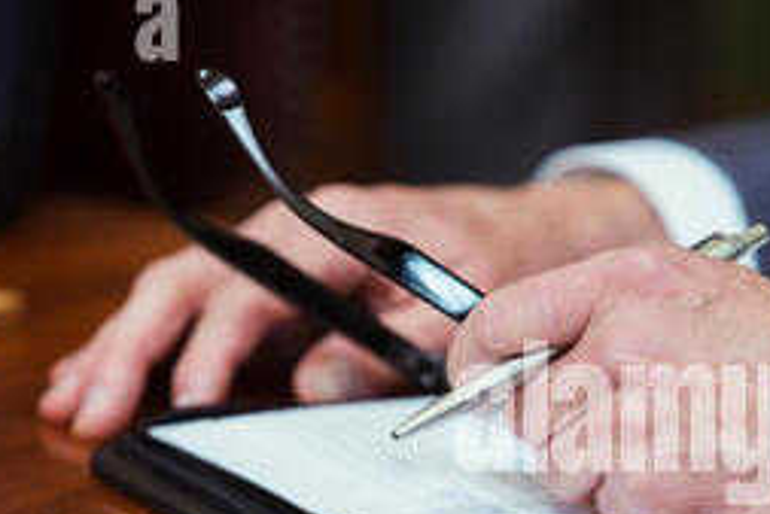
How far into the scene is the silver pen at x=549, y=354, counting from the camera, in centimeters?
About 83.0 centimeters.
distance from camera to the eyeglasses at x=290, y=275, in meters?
About 0.975 meters.
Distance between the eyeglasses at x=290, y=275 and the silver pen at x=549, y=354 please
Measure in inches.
About 6.8 inches.
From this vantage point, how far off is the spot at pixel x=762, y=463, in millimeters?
About 813 millimeters.
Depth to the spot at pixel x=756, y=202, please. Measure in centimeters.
About 109.9 centimeters.
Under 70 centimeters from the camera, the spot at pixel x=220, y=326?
No.
